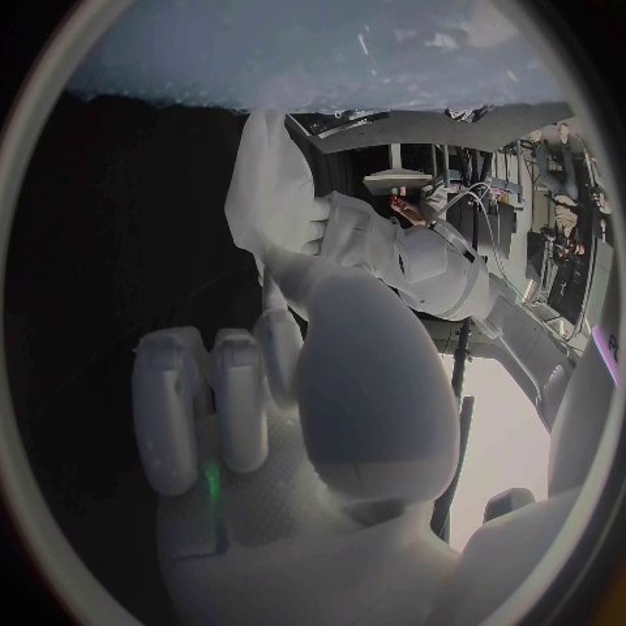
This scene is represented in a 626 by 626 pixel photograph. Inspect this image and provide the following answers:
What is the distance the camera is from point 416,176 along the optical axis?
0.993m
